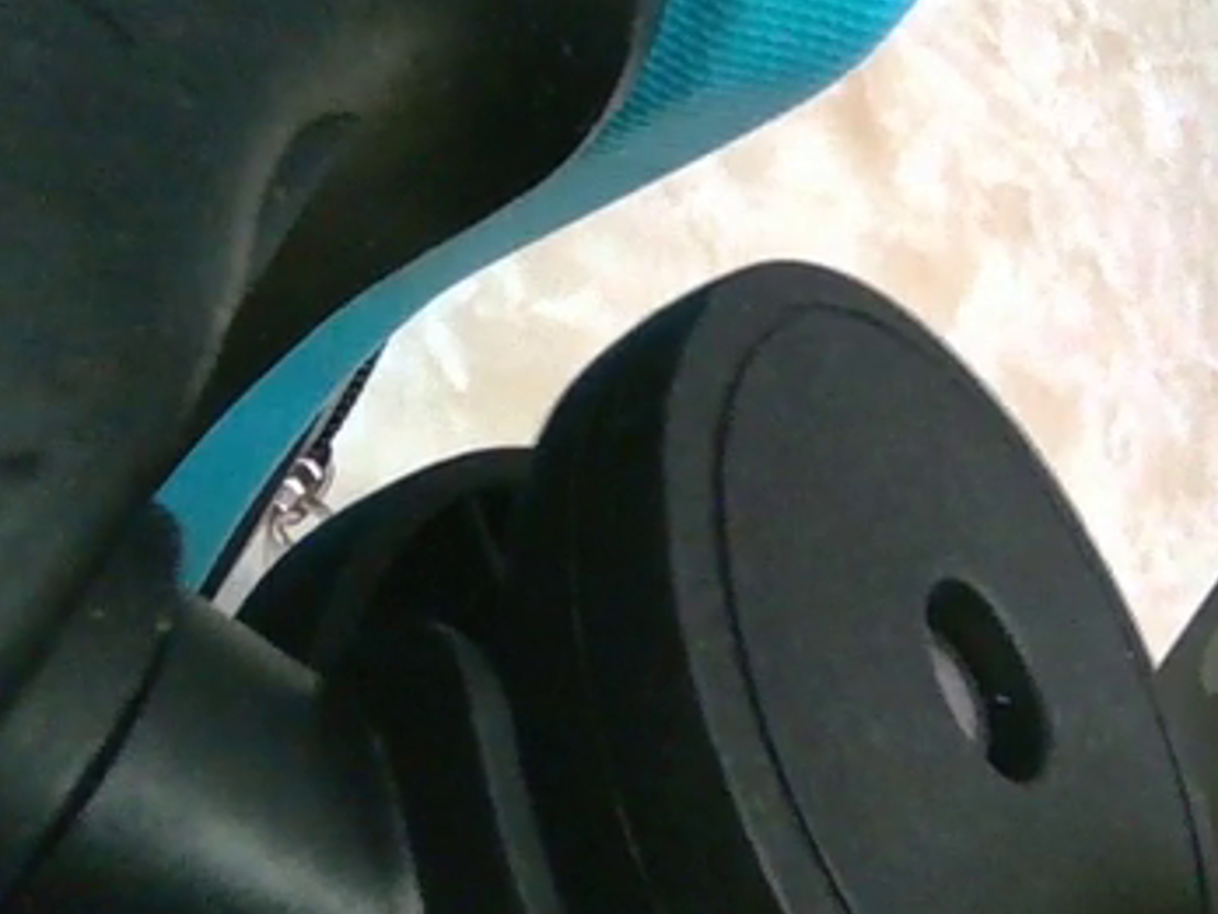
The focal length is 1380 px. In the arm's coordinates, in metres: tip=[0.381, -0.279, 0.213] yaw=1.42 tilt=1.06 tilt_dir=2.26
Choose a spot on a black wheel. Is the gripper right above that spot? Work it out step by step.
Black wheel: at (866, 782)
Where the gripper would land: (779, 836)
Offset right in the picture ≈ -0.017 m, ignoring height (the point only appears right of the landing spot because of the viewpoint)
Offset up in the picture ≈ 0.006 m
Picture right, in the arm's axes = (cos(yaw), sin(yaw)) = (cos(1.42), sin(1.42)) = (0.150, 0.989)
Picture up, in the arm's axes = (-sin(yaw), cos(yaw)) = (-0.989, 0.150)
Move = offset right × picture right + offset up × picture up = -0.017 × (0.150, 0.989) + 0.006 × (-0.989, 0.150) = (-0.008, -0.016) m
Target = tip + move = (0.381, -0.279) + (-0.008, -0.016) = (0.373, -0.295) m
Distance to move = √((-0.008)² + (-0.016)²) = 0.018 m
Lined up (within 0.02 m)? 0.018 < 0.02, so yes
